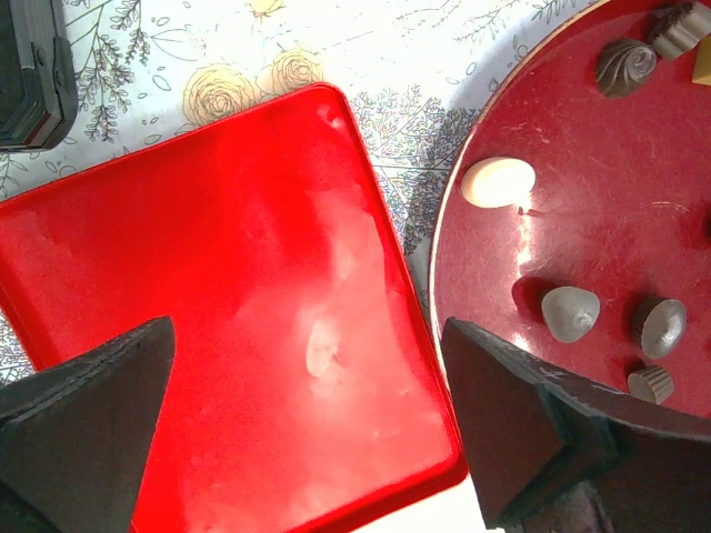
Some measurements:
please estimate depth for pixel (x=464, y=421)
13.1 centimeters
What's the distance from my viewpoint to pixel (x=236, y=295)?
25.6 centimeters
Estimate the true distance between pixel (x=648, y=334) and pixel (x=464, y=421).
21.4 centimeters
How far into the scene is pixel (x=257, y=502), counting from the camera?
28.1 centimeters
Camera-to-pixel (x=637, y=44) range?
25.9 centimeters
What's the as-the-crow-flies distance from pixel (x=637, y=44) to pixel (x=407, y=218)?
14.6 centimeters
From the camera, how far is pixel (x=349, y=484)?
29.1 centimeters
